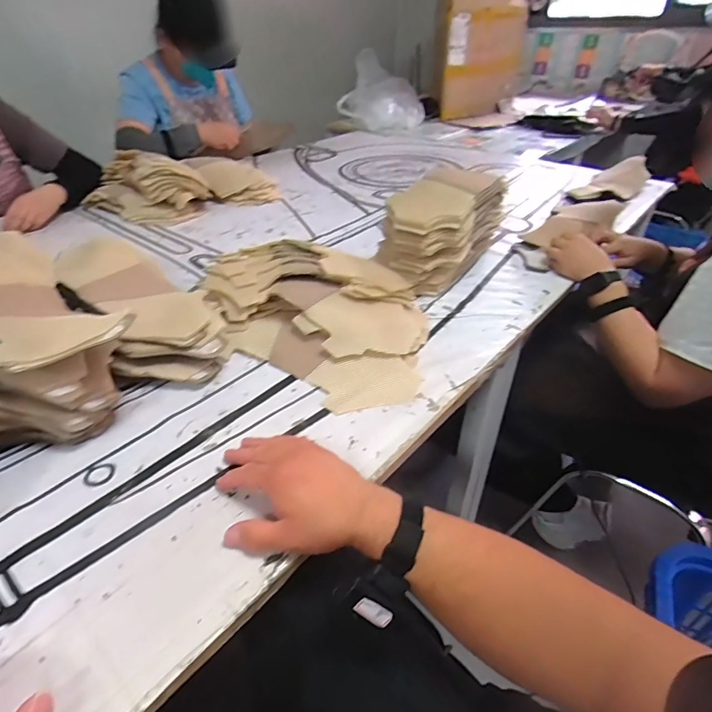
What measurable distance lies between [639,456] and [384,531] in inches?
29.61

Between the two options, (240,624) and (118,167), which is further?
(118,167)

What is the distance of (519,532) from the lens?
1208 millimetres

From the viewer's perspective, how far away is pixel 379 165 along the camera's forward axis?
5.018 ft

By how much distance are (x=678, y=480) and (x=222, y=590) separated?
0.89 meters

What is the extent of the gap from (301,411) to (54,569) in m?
0.28

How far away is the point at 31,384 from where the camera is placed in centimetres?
45.3

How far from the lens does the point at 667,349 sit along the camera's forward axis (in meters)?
0.70

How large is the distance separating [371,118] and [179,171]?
1.29 metres

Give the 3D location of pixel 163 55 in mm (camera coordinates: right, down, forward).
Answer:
(-626, -977, 1433)

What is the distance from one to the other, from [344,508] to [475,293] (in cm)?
52.9

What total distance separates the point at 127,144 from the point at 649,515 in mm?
1822

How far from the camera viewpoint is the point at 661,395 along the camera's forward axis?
2.388 feet

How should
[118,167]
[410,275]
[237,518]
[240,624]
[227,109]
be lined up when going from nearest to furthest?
1. [240,624]
2. [237,518]
3. [410,275]
4. [118,167]
5. [227,109]

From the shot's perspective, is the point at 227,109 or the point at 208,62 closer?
the point at 208,62

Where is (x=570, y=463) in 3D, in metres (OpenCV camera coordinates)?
(0.492, 0.245, 1.008)

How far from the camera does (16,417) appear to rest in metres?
0.47

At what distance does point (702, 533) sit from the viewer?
823mm

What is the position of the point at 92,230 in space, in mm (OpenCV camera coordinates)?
(-627, -298, 1048)

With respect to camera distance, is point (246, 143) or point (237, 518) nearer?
point (237, 518)

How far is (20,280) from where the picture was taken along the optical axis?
585 mm

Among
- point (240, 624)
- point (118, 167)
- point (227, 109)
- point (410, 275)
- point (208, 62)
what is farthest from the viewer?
point (227, 109)

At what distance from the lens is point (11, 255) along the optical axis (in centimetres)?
61.2
